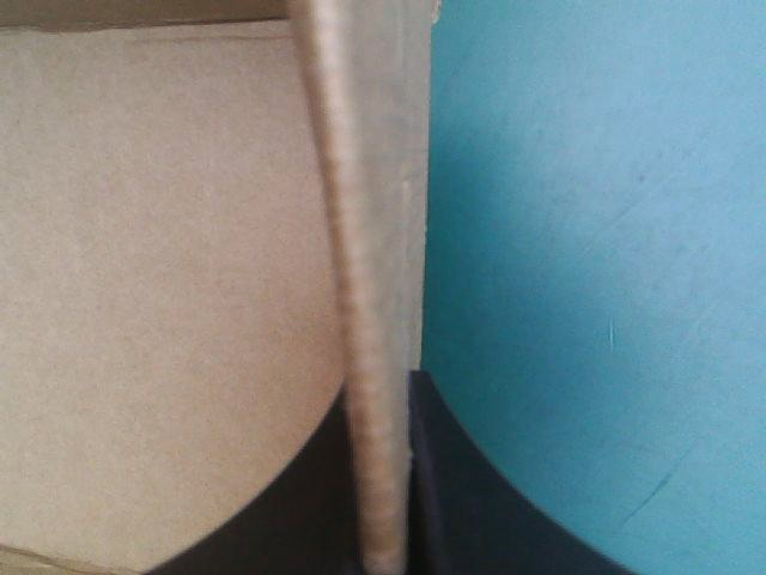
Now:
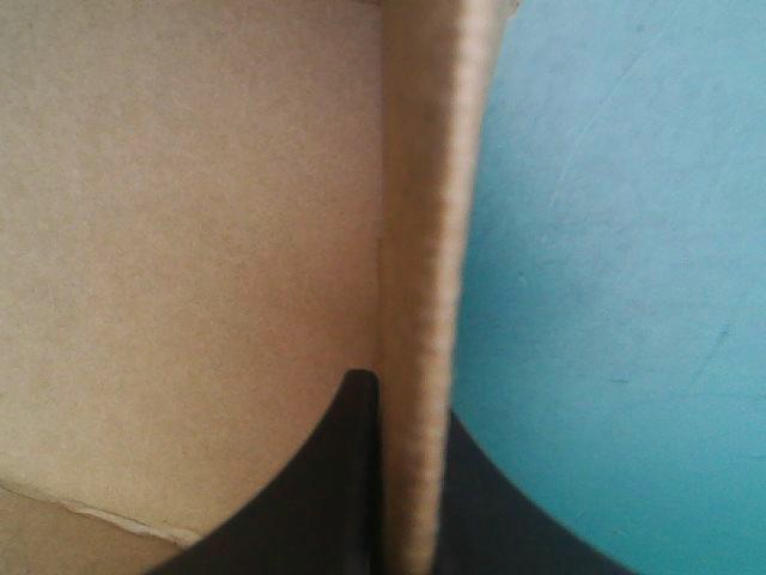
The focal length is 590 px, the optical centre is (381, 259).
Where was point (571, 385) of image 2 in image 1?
hidden
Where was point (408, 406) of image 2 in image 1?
on the gripper
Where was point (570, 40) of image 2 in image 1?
[557, 184]
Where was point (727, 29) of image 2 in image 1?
[699, 200]
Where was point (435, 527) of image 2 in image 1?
on the gripper
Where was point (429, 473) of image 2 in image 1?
on the gripper
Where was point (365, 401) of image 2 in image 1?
on the gripper
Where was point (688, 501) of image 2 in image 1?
out of view
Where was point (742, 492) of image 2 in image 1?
out of view
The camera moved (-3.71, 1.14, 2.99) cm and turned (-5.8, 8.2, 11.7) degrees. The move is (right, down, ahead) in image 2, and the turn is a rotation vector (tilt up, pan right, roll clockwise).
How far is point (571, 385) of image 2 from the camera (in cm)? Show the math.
Same point in image 1: hidden, so can't triangulate
Depth by eye ≈ 20.7 cm
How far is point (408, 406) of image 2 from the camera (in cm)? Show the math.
Same point in image 1: it moves with the camera, so can't triangulate
Depth by eye ≈ 10.1 cm
